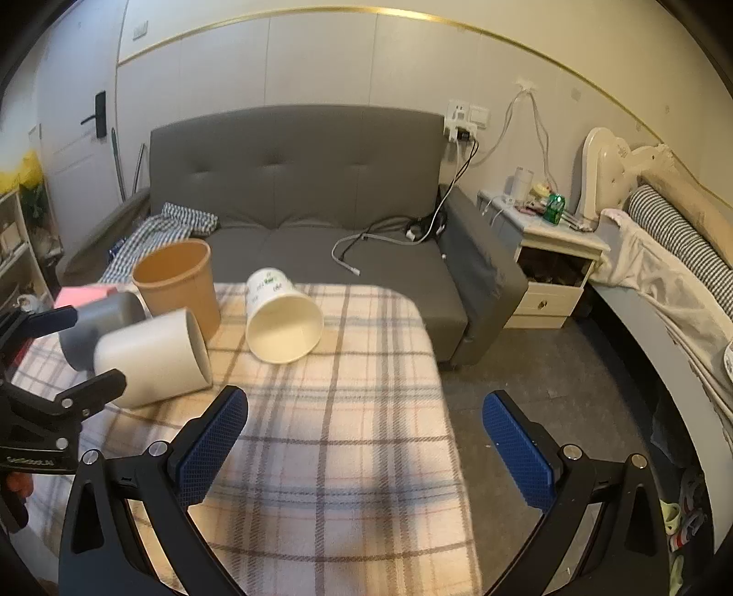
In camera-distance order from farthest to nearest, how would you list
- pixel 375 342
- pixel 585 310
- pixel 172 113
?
pixel 585 310
pixel 172 113
pixel 375 342

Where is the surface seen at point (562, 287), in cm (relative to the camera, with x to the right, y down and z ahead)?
(80.6, -8.4, 96.0)

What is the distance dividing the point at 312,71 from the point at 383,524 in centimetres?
119.4

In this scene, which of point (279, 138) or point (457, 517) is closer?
point (457, 517)

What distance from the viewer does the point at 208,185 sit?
87.3 cm

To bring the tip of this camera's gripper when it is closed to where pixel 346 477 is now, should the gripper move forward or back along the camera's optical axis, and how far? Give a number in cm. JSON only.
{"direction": "forward", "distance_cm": 5.0}

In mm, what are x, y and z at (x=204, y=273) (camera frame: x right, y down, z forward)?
(-152, -32, 233)

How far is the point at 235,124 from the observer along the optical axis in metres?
0.778

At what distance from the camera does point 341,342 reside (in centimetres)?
28.5

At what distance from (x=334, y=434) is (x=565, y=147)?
1.439m

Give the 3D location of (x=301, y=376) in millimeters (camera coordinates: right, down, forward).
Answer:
(-60, 63, 248)

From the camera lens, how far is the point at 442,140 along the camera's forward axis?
86.1 centimetres

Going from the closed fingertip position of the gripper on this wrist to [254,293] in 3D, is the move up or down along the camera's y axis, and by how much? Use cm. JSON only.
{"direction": "up", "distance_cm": 5.0}

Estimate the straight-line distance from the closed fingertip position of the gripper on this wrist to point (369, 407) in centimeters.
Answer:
11.1

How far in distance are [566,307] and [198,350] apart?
1.316 m

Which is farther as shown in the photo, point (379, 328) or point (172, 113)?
point (172, 113)

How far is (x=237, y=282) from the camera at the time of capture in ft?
2.307

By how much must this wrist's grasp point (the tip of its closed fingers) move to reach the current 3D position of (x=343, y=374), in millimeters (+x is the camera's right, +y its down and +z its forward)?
(-23, 25, 126)

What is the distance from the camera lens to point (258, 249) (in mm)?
836

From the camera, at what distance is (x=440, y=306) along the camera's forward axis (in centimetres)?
69.3

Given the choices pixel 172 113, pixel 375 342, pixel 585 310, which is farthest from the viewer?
pixel 585 310

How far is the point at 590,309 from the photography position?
1164 millimetres

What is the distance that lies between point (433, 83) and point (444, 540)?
1212mm

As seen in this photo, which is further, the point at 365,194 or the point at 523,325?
the point at 523,325

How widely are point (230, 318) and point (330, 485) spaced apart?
0.213 metres

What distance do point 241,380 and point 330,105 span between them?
94.4cm

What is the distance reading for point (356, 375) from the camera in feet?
0.837
